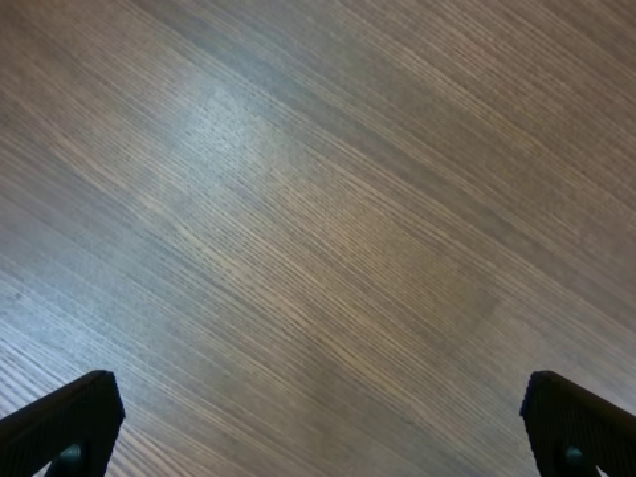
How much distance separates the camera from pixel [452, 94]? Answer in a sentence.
I'd say 27.7 centimeters.
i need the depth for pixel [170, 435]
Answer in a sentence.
I'd say 29.3 centimeters.
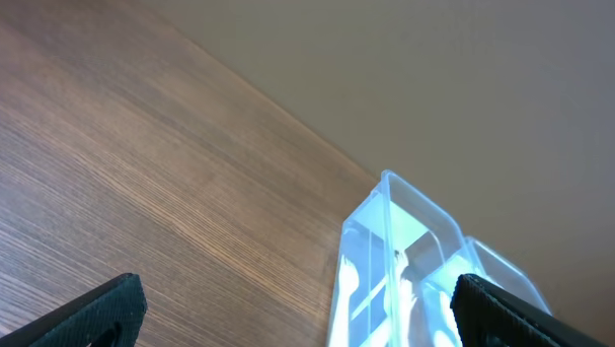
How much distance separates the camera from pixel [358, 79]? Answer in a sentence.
I'd say 57.1 centimeters.
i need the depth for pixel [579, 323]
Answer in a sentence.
I'd say 75.8 centimeters.
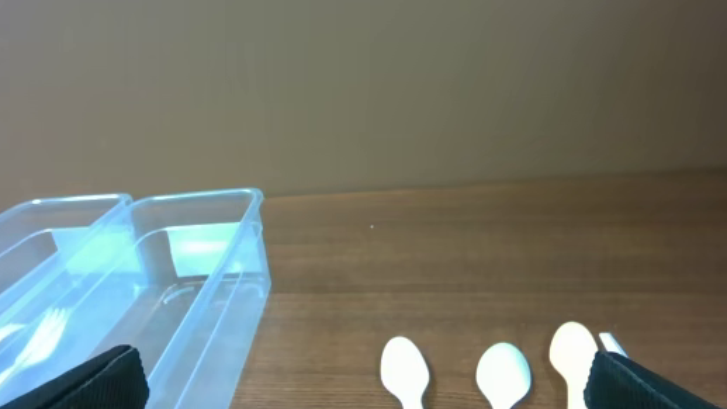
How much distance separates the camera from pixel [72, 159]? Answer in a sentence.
I'd say 66.5 centimeters.
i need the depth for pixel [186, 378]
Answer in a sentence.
I'd say 26.0 centimeters.
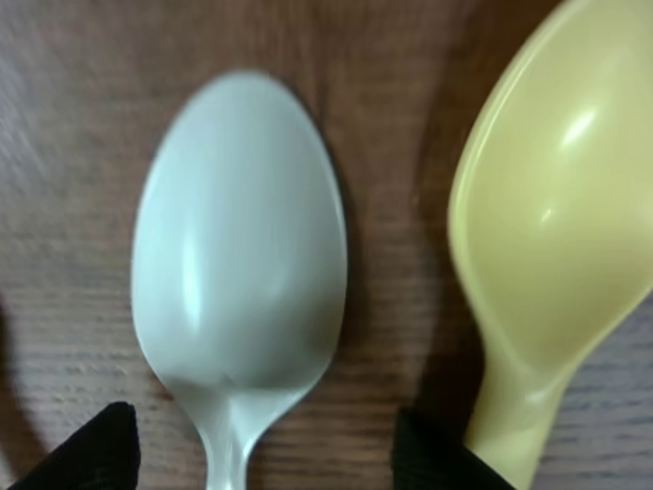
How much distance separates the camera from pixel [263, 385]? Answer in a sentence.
I'd say 9.7 centimeters.
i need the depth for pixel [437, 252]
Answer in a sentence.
I'd say 9.1 centimeters.
